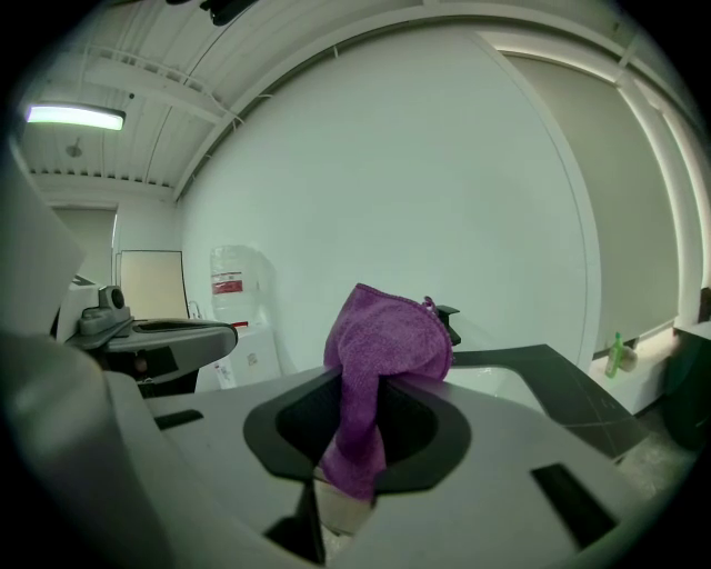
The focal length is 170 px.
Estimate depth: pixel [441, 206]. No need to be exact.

526 millimeters.

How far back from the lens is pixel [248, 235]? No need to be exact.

978 millimeters.

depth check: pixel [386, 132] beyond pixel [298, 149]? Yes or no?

No.

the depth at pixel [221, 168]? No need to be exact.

1181 millimeters.

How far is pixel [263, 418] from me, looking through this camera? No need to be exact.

45 millimeters.

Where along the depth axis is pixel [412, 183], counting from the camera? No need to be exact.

556 millimeters.

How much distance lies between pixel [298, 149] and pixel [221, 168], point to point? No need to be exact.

1134 millimeters.

